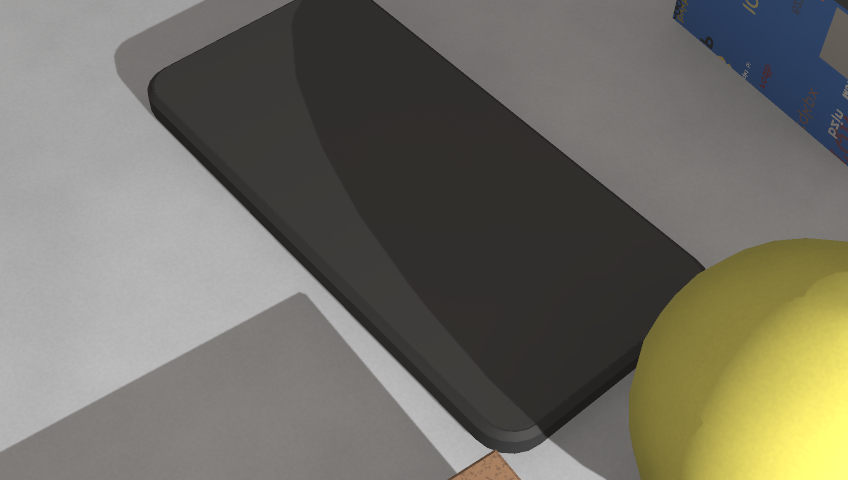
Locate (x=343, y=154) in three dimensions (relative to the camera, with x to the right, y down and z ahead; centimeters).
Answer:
(-2.0, -2.1, 29.9)

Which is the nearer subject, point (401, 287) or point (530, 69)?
point (401, 287)

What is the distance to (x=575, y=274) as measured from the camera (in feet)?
0.91

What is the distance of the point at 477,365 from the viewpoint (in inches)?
10.26

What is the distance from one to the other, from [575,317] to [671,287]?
24mm

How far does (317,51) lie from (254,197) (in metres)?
0.05

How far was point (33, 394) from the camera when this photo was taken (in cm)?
26.4

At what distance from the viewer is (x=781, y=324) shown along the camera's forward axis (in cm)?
20.0

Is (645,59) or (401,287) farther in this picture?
(645,59)

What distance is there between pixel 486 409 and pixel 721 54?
13.5 cm

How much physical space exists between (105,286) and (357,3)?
108 mm

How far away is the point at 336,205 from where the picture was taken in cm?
28.8

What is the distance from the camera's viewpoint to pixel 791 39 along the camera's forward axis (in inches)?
12.04

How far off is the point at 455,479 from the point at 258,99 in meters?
0.13

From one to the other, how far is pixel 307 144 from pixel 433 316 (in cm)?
6.1

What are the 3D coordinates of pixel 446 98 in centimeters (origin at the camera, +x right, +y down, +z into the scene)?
(0.6, -3.6, 31.1)

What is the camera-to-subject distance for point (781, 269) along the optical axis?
0.686ft

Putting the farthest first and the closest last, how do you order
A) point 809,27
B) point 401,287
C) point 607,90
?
point 607,90
point 809,27
point 401,287

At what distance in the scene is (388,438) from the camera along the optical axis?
25.8 centimetres

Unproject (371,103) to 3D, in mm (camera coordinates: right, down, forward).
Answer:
(-13, -35, 310)

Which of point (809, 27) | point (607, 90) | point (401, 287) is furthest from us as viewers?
point (607, 90)

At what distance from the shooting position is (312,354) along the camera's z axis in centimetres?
27.2
